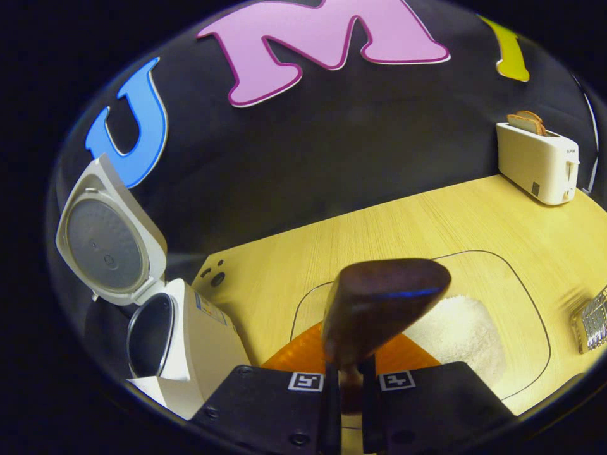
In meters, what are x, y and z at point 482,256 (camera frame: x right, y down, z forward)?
(0.273, 0.051, 0.222)

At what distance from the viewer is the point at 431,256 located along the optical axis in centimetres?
28.0

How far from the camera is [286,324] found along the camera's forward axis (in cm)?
30.1

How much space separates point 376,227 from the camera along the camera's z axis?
401 millimetres

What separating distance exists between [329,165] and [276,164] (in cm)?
9.7

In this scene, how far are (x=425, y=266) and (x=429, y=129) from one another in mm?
372

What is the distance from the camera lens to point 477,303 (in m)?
0.156

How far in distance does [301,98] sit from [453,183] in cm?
40.1

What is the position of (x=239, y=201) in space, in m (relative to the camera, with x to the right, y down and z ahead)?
(-0.140, -0.064, 0.423)

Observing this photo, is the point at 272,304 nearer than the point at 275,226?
Yes

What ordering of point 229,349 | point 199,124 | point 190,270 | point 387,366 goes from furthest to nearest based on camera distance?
point 190,270, point 199,124, point 229,349, point 387,366

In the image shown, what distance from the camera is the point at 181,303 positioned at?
19.5 cm

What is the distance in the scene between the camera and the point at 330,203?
0.443 metres

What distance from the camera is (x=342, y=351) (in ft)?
0.237

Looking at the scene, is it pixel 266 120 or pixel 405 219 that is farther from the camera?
pixel 405 219

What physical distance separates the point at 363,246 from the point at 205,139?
0.368 metres

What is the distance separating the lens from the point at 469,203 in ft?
1.057
